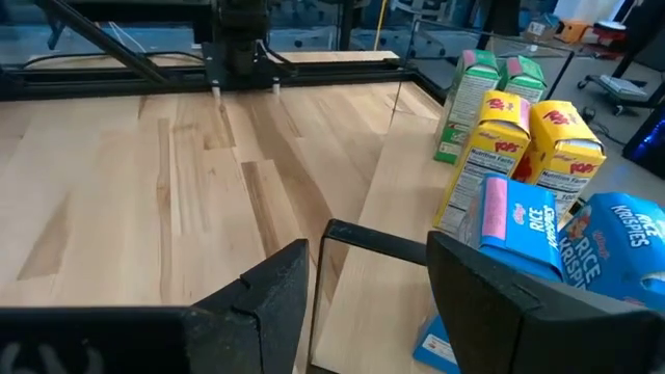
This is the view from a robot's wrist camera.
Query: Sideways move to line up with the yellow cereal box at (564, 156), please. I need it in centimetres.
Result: My estimate is 15.9 centimetres to the right.
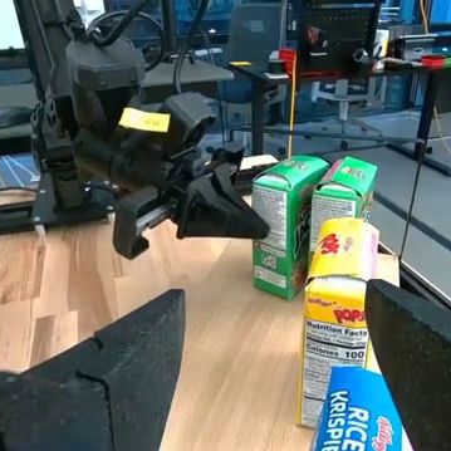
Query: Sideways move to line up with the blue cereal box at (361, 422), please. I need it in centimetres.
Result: My estimate is 3.2 centimetres to the right.
